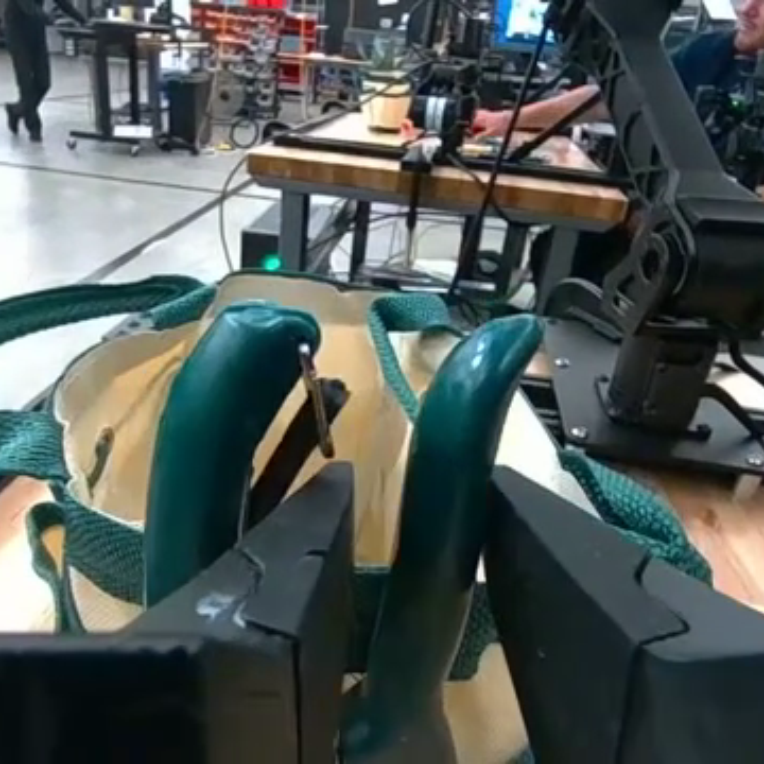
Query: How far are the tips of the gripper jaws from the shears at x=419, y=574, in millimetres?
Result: about 15mm
